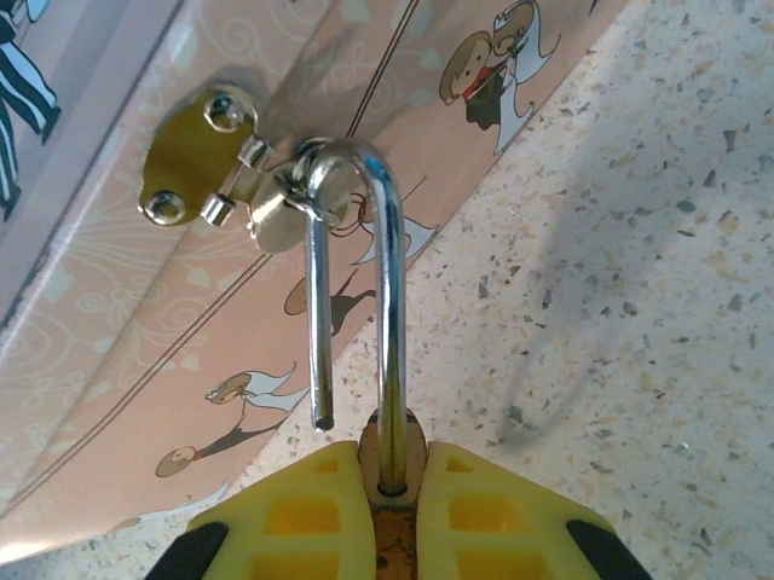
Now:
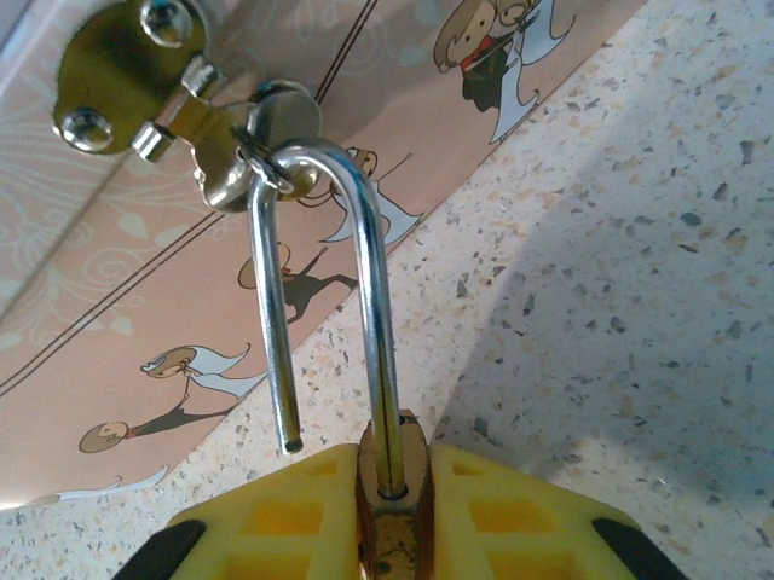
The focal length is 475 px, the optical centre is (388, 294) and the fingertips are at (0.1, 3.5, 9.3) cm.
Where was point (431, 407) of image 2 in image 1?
[467, 401]
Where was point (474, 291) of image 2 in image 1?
[495, 291]
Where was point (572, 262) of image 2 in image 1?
[582, 256]
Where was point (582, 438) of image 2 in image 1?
[609, 414]
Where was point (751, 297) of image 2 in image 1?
[747, 272]
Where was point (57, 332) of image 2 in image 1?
[139, 376]
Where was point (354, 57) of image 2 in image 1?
[373, 107]
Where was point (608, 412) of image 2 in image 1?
[630, 389]
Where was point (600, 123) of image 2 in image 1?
[593, 126]
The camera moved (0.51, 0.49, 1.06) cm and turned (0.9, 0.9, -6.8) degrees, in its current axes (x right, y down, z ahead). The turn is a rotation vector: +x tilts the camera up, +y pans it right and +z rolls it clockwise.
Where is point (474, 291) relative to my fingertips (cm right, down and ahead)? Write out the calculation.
Same point in image 1: (495, 291)
Lens distortion: small
Without the rotation = (495, 291) rotated by (-0.9, -0.9, 6.8) degrees = (486, 311)
Parallax in y = 311 - 291 = 20 px
Pixels from centre = 311 - 294 = 17 px
Depth = (focal length × move down - pixels from centre × move ahead) / parallax = (475 × 0.49 - 17 × 1.06) / 20 = (232.75 - 18.02) / 20 = 214.73 / 20 = 10.7 cm
Right of the camera = (x - centre x) × depth / focal length = (474 - 388) × 10.7 / 475 = 1.9 cm
Down from the camera = (y - centre y) × depth / focal length = (291 - 294) × 10.7 / 475 = -0.1 cm
Offset = (right, down, depth) - fingertips = (1.9, -0.1, 10.7) - (0.1, 3.5, 9.3) = (1.8, -3.6, 1.4) cm
Between the fingers? no
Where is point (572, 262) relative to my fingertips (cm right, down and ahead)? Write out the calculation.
Same point in image 1: (582, 256)
Lens distortion: small
Without the rotation = (582, 256) rotated by (-0.9, -0.9, 6.8) degrees = (576, 286)
Parallax in y = 286 - 262 = 24 px
Pixels from centre = 286 - 294 = -8 px
Depth = (focal length × move down - pixels from centre × move ahead) / parallax = (475 × 0.49 - (-8) × 1.06) / 24 = (232.75 - (-8.48)) / 24 = 241.23 / 24 = 10.1 cm
Right of the camera = (x - centre x) × depth / focal length = (572 - 388) × 10.1 / 475 = 3.9 cm
Down from the camera = (y - centre y) × depth / focal length = (262 - 294) × 10.1 / 475 = -0.7 cm
Offset = (right, down, depth) - fingertips = (3.9, -0.7, 10.1) - (0.1, 3.5, 9.3) = (3.8, -4.2, 0.8) cm
Between the fingers? no
